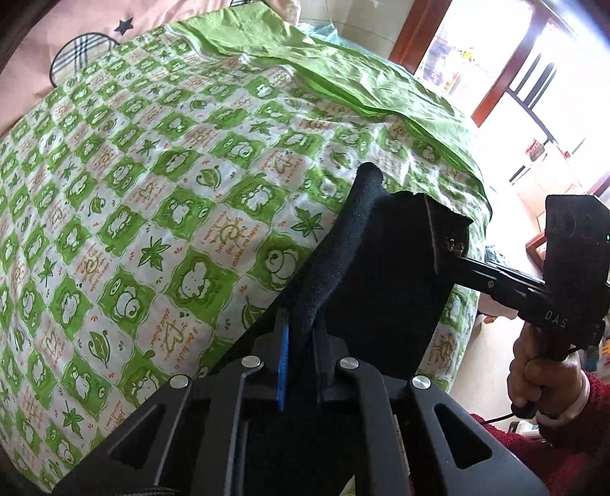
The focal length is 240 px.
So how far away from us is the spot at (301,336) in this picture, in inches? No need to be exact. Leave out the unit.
4
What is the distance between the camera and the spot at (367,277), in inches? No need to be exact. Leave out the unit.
6
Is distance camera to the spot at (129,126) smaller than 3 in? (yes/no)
no
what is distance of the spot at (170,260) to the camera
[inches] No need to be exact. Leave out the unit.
6
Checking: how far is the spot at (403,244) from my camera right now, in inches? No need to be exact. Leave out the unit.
6
